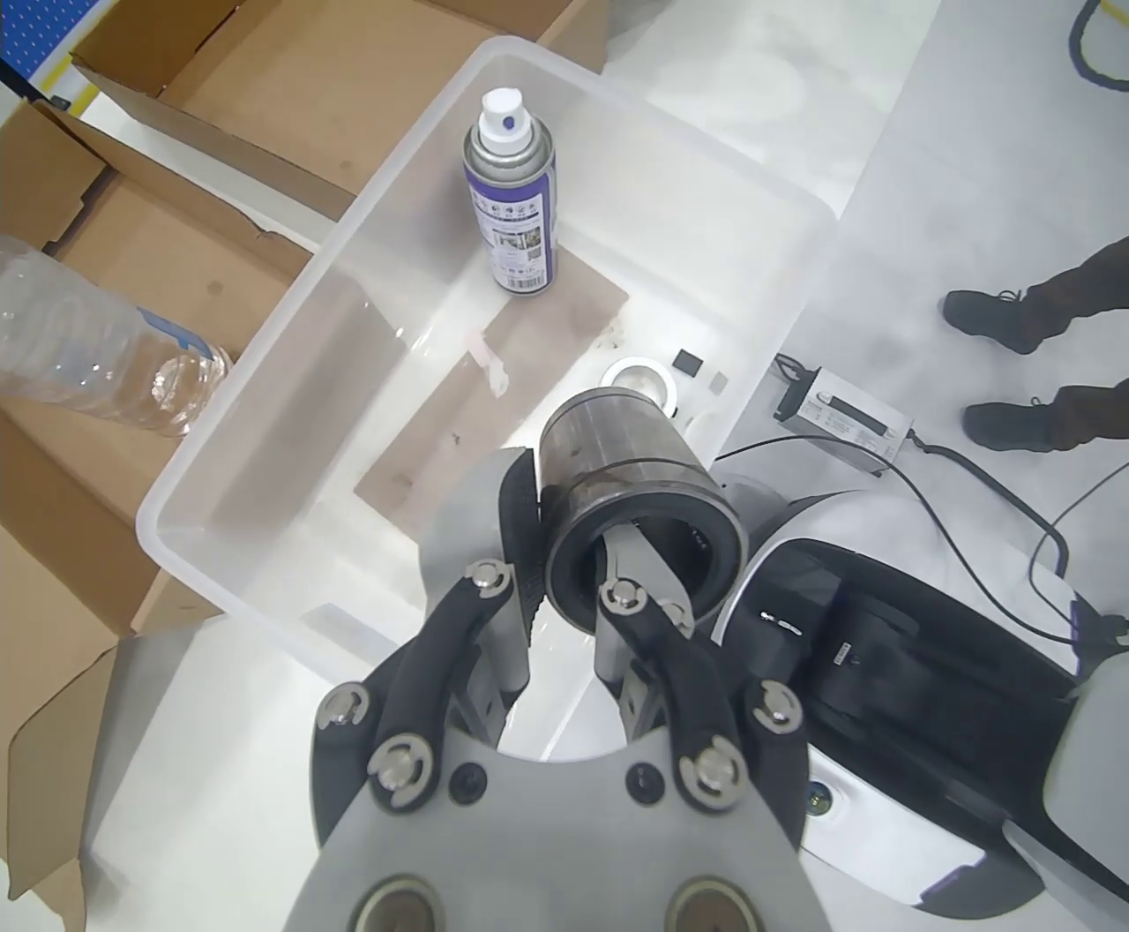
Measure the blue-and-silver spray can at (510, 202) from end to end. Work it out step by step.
True size ≈ 11.0 cm
Endpoints: (506, 87), (514, 292)
Apparent size = sqrt((514 - 506)^2 + (292 - 87)^2) = 205 px
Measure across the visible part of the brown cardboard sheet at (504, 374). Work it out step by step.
True size ≈ 21.4 cm
Endpoints: (382, 513), (595, 271)
Apparent size = sqrt((595 - 382)^2 + (513 - 271)^2) = 322 px
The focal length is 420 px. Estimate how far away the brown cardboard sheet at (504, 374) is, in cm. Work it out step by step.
Distance from the camera = focal length * true size / apparent size = 420 * 21.4 / 322 = 27.9 cm
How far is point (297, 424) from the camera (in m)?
0.226
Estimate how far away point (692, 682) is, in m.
0.074
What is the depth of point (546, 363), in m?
0.278
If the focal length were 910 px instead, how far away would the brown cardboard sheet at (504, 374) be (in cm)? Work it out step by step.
Distance from the camera = focal length * true size / apparent size = 910 * 21.4 / 322 = 60.5 cm
